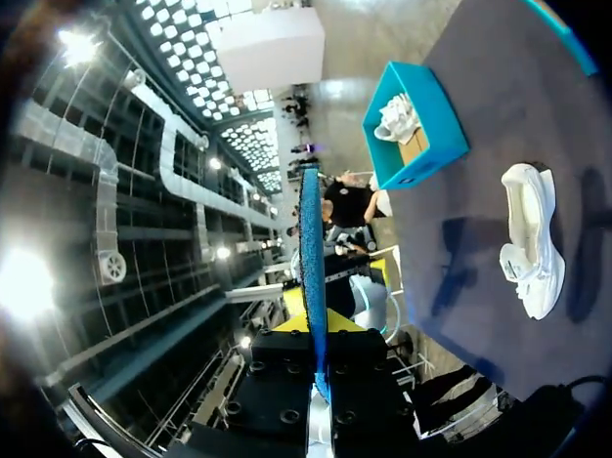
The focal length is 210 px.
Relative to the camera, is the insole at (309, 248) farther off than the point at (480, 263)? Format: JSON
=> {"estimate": false}
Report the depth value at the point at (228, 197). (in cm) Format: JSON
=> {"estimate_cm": 747.1}
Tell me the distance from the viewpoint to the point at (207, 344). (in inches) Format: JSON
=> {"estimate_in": 200.1}
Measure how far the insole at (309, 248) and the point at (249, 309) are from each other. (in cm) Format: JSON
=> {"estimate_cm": 789.0}
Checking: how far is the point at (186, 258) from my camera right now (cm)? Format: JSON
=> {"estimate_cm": 548.1}
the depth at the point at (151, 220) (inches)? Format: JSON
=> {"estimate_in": 169.5}
